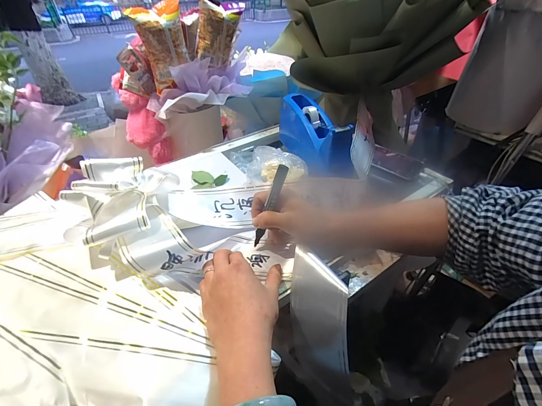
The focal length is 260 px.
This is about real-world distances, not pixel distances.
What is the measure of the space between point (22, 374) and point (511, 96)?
101.3cm

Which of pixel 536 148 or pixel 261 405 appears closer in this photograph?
pixel 261 405

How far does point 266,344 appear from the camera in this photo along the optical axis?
237 millimetres

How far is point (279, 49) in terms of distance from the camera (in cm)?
78.0

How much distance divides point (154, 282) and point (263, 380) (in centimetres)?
17.9

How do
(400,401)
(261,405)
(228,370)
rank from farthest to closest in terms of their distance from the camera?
1. (400,401)
2. (228,370)
3. (261,405)

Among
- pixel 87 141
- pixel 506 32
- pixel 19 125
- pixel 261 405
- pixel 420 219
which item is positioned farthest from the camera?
pixel 87 141

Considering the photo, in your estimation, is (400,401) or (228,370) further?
(400,401)

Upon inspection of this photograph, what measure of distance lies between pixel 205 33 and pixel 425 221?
78.9 centimetres

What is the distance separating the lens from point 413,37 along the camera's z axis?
556 millimetres

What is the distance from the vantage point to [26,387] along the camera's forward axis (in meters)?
0.248

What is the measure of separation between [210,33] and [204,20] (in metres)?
0.039

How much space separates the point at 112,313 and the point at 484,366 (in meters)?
0.365

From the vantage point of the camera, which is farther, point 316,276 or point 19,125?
point 19,125

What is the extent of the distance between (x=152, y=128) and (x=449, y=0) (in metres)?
0.827

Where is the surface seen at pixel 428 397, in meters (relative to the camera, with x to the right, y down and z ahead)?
(0.457, 0.563, 0.753)

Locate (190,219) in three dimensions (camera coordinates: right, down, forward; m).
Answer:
(-0.119, 0.024, 0.383)

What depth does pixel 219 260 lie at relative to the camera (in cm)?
30.5

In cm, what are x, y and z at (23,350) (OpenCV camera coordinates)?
(-25.5, 15.2, 26.8)

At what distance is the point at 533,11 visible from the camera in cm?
53.8

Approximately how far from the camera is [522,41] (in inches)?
22.39

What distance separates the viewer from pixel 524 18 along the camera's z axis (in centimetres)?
55.8

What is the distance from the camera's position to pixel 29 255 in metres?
0.359
